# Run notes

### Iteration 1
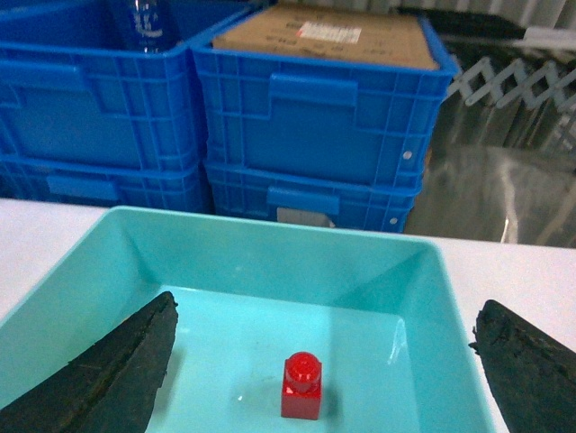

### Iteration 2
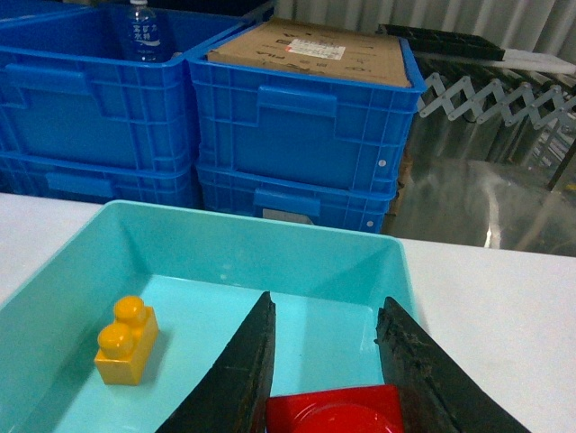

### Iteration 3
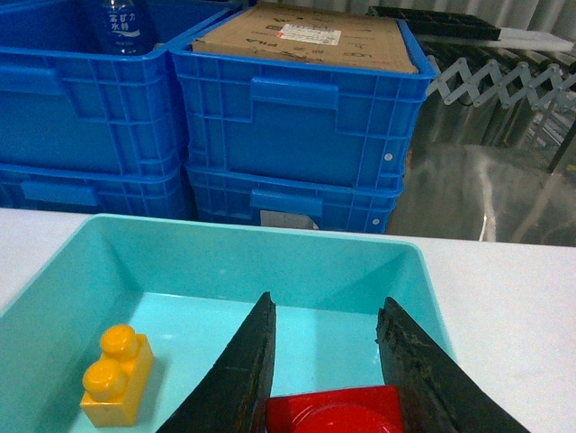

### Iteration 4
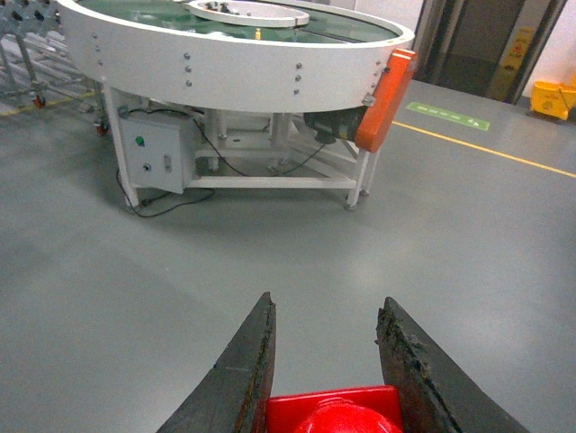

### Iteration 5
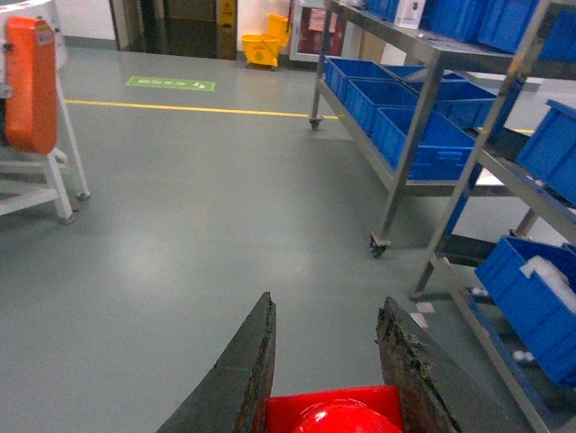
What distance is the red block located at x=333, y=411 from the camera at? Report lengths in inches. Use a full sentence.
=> Relative to the camera, the red block located at x=333, y=411 sits at a depth of 2.9 in.
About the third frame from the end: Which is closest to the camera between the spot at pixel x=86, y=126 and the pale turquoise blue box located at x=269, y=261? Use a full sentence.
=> Comparing how far the spot at pixel x=86, y=126 and the pale turquoise blue box located at x=269, y=261 are from the camera, the nearer is the pale turquoise blue box located at x=269, y=261.
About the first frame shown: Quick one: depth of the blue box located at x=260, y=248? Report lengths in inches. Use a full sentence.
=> The picture puts the blue box located at x=260, y=248 at a depth of 14.1 in.
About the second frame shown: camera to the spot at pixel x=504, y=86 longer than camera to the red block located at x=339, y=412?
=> Yep
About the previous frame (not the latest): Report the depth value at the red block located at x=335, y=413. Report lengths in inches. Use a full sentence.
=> By my estimate, the red block located at x=335, y=413 is 2.9 in from the camera.
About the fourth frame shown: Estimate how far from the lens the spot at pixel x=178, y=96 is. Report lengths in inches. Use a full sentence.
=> The distance between the lens and the spot at pixel x=178, y=96 is 51.2 in.
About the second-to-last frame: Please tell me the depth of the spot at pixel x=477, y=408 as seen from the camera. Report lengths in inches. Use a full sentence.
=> The distance from the camera to the spot at pixel x=477, y=408 is 2.5 in.
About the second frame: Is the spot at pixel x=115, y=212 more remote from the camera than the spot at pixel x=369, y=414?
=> Yep
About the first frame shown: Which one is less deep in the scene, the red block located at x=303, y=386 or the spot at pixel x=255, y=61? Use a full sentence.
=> Between the red block located at x=303, y=386 and the spot at pixel x=255, y=61, the one closer to the camera is the red block located at x=303, y=386.
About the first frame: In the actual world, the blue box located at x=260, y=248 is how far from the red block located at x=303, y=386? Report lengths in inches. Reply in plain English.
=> Straight-line distance, the blue box located at x=260, y=248 to the red block located at x=303, y=386: 5.4 in.
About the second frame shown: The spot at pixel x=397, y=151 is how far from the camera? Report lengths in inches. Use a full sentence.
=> The spot at pixel x=397, y=151 appears at a camera distance of 20.0 in.
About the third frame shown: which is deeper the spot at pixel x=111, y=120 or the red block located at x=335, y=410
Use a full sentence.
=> Between the spot at pixel x=111, y=120 and the red block located at x=335, y=410, the one lying at greater depth is the spot at pixel x=111, y=120.
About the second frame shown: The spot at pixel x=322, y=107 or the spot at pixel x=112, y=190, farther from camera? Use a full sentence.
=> Between the spot at pixel x=112, y=190 and the spot at pixel x=322, y=107, the one that lies farther from the camera is the spot at pixel x=112, y=190.
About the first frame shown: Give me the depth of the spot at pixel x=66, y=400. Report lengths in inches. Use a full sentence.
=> The range from the camera to the spot at pixel x=66, y=400 is 2.5 in.
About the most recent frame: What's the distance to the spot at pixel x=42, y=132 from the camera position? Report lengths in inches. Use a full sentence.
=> From where the picture was taken, the spot at pixel x=42, y=132 is about 48.9 in away.
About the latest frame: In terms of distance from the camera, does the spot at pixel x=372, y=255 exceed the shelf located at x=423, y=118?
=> Yep
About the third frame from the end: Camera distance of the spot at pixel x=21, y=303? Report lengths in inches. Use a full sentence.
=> Measured from the camera, the spot at pixel x=21, y=303 is 10.4 in away.
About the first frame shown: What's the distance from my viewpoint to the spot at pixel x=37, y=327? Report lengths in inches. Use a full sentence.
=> Along the camera's viewing axis, the spot at pixel x=37, y=327 is 10.5 in out.
